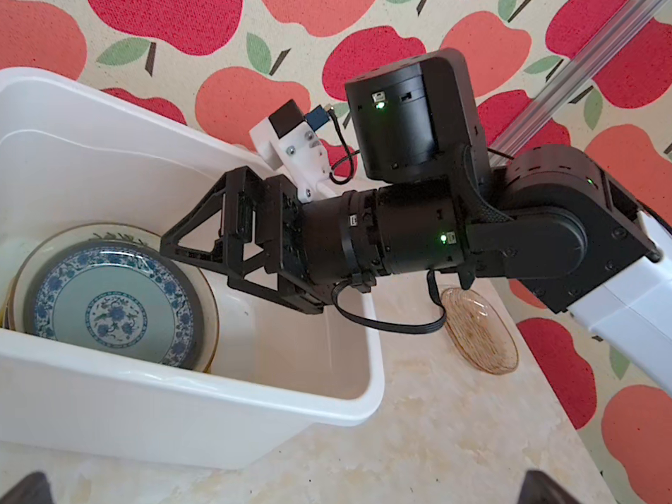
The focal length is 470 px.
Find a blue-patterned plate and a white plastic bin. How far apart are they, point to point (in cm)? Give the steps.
Blue-patterned plate: at (109, 294), depth ≈ 44.0 cm
White plastic bin: at (49, 156), depth ≈ 42.2 cm
Difference in the image plane ≈ 12.7 cm
Depth difference = 44.0 - 42.2 = 1.8 cm
Total distance = √(difference in the image plane² + depth difference²) = √(12.7² + 1.8²) = 12.8 cm
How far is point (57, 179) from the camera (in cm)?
44.0
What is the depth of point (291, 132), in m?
0.368
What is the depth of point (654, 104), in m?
0.765
